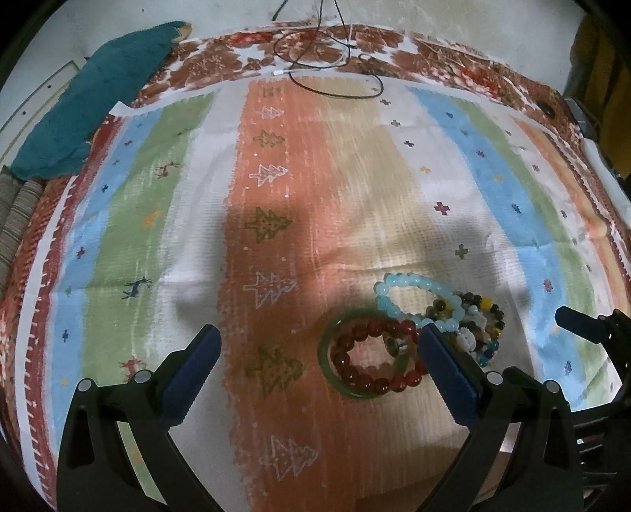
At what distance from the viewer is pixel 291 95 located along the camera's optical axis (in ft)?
1.094

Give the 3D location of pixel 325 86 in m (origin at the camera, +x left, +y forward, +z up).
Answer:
(-0.009, 0.357, 0.315)

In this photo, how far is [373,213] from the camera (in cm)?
23.7

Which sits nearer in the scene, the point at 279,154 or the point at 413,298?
the point at 413,298

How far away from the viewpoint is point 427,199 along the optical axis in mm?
249

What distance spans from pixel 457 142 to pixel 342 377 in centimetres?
37.3

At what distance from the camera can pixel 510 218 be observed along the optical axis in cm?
24.6

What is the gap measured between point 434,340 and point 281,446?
0.440 ft

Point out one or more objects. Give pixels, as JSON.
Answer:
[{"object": "green bangle", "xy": [327, 366]}, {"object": "dark red bead bracelet", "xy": [370, 354]}]

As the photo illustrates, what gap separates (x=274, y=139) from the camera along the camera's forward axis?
28.0 cm

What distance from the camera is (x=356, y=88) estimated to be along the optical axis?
1.183ft

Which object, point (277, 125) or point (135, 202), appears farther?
point (277, 125)

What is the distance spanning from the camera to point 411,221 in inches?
9.26

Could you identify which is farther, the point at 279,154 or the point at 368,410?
the point at 279,154

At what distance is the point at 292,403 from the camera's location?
0.154m

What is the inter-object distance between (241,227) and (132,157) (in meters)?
0.267

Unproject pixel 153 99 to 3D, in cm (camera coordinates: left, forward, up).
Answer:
(38.0, 36.2, 36.7)

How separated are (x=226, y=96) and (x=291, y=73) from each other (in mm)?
145
